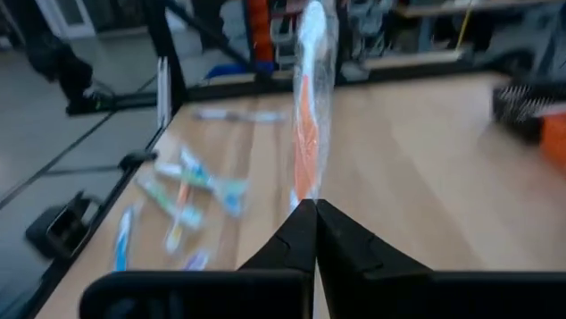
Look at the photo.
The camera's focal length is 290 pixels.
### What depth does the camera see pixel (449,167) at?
Approx. 15.4 inches.

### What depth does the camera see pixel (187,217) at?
Approx. 14.2 inches.

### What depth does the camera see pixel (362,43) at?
Approx. 85.1 inches.

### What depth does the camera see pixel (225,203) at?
Approx. 14.9 inches.

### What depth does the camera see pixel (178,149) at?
Approx. 20.1 inches.

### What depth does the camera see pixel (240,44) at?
Approx. 104.4 inches.

